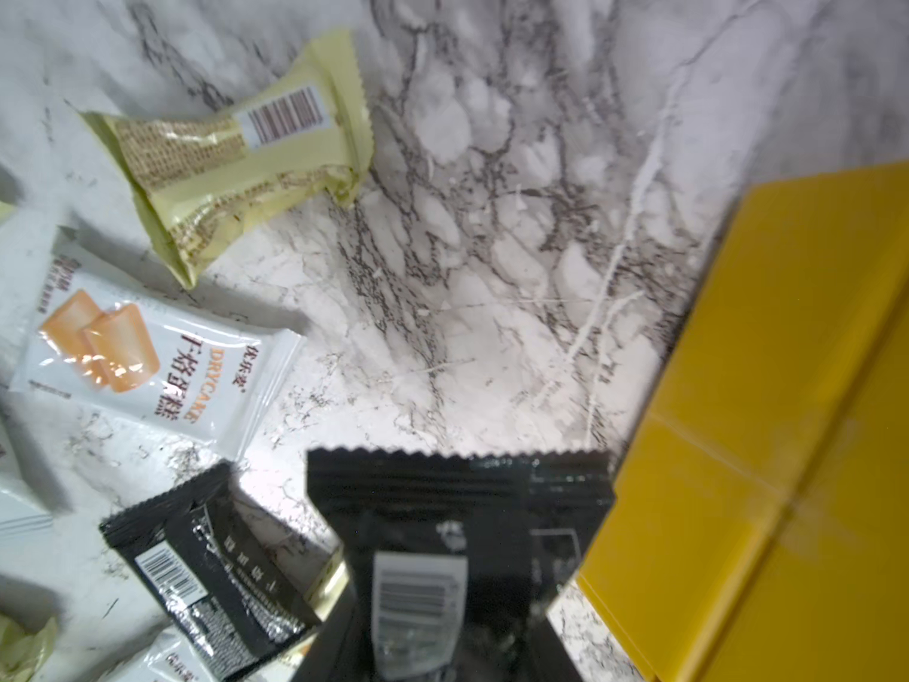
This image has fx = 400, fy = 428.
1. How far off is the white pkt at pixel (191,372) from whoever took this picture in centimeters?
14.1 centimeters
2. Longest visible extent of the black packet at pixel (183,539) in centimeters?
7.6 centimeters
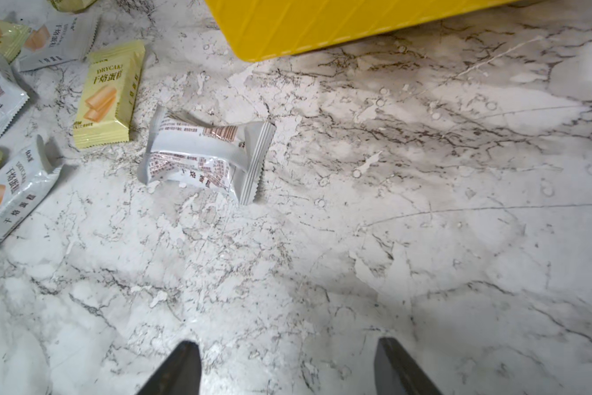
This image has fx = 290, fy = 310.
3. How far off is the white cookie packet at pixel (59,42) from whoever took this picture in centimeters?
29.3 centimeters
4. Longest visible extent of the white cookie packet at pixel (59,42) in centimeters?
7.8 centimeters
